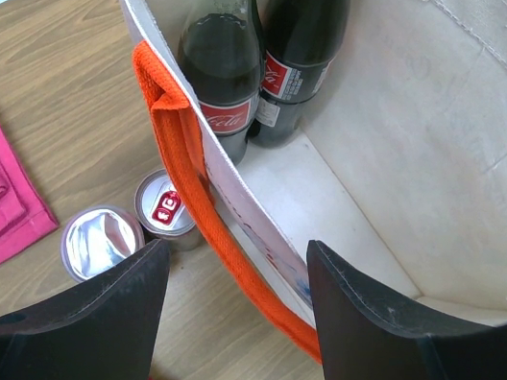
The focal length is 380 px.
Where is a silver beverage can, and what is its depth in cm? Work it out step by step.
Position in the image: (102, 235)
Endpoints: (62, 256), (137, 219)
Span in the image = √((137 − 62)² + (256 − 219)²) = 84 px
Physical span ≈ 5.4 cm
Distance from the camera = focal length × physical span ÷ span in the image = 380 × 5.4 ÷ 84 = 24.4 cm
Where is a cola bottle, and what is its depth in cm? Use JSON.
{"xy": [219, 58], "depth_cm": 22.0}
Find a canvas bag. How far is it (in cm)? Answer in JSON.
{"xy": [418, 167], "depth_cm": 32.0}
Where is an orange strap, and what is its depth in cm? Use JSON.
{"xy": [175, 120], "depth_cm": 19.8}
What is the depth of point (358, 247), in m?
0.42
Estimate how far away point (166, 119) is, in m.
0.19
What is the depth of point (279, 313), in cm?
27.2
